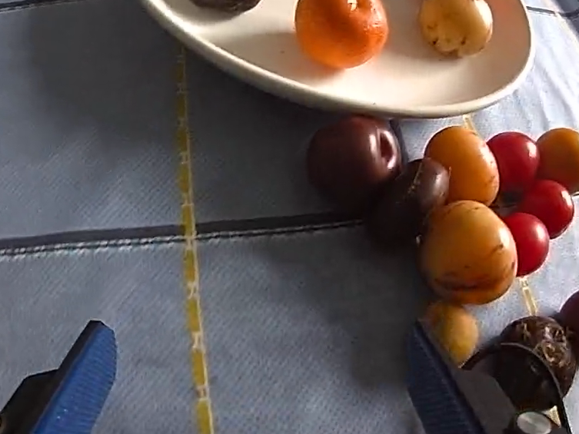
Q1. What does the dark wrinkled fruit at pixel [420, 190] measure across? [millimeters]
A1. Looks like 19 mm.

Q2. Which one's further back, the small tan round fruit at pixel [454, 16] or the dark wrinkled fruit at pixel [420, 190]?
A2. Farther: the small tan round fruit

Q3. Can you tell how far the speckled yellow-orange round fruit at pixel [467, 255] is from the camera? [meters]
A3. It's roughly 0.168 m from the lens.

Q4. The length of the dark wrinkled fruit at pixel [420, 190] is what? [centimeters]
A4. around 4.0 cm

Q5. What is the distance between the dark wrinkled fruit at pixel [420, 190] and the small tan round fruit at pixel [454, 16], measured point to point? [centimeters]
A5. About 12.6 cm.

